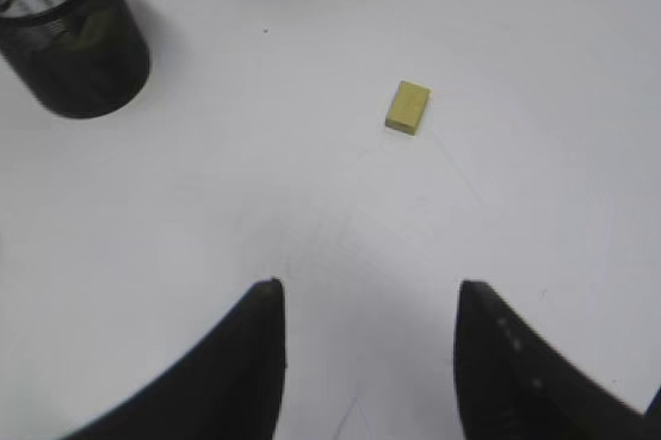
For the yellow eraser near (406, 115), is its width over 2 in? no
